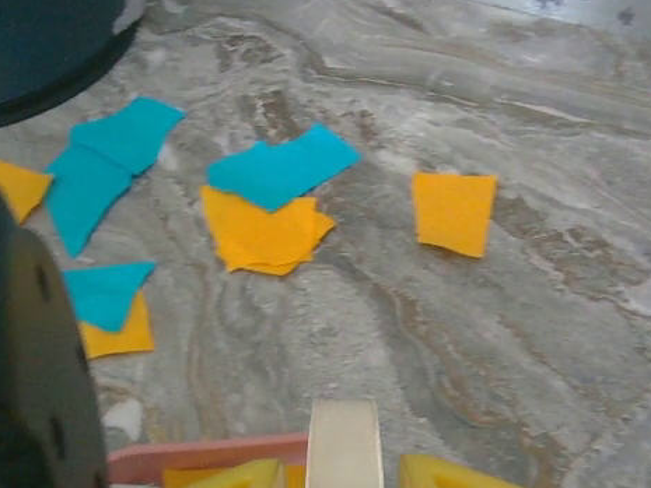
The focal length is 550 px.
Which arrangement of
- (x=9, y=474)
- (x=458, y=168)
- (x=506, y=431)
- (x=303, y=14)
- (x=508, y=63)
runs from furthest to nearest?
(x=303, y=14) > (x=508, y=63) > (x=458, y=168) > (x=506, y=431) > (x=9, y=474)

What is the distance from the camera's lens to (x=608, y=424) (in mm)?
250

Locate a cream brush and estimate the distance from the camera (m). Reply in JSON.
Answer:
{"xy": [346, 459], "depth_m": 0.094}

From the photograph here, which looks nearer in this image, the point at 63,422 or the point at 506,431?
the point at 63,422

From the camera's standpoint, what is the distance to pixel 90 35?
41.0cm

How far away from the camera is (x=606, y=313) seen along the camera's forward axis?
11.21 inches

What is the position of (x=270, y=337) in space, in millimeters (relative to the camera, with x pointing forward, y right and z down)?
(287, -29, 50)

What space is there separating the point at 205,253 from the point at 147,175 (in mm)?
79

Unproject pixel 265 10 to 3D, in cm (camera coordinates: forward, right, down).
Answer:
(46.7, -5.0, -19.4)

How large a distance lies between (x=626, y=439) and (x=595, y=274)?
0.092 m

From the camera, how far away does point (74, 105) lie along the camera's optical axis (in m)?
0.406

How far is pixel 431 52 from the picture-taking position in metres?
0.423

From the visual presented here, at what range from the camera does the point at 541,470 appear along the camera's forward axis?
0.786 feet

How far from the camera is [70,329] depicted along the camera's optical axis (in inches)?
3.93

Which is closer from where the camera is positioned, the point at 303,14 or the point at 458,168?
the point at 458,168

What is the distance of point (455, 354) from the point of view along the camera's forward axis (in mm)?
275

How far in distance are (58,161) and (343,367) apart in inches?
9.54

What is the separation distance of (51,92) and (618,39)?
1.396 feet
